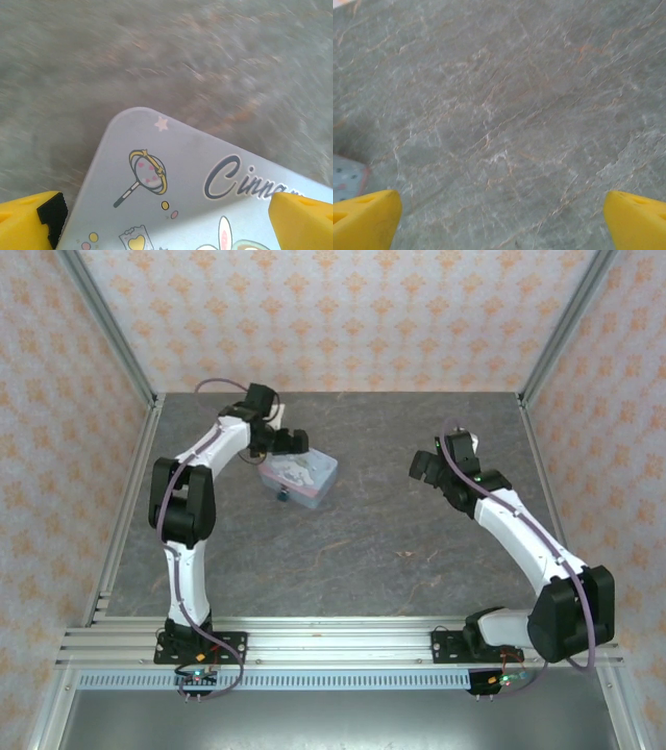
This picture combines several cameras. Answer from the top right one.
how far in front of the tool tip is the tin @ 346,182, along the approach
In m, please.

0.140 m

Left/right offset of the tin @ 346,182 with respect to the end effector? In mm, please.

left by 209 mm

